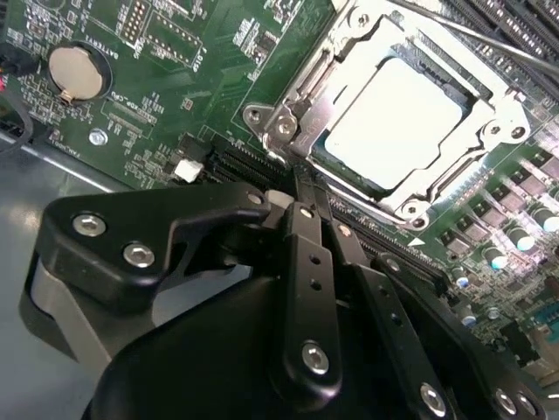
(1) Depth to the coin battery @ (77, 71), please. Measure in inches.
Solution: About 5.1 in.
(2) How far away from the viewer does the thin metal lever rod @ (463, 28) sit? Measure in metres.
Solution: Roughly 0.121 m from the viewpoint.
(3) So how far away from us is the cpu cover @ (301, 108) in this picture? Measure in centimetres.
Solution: About 13.6 cm from the camera.
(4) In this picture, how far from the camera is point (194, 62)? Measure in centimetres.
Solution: Roughly 13.3 cm from the viewpoint.
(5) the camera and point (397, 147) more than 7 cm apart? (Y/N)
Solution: Y
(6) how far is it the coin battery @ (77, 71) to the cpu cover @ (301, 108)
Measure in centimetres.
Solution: Best guess: 8.7 cm.
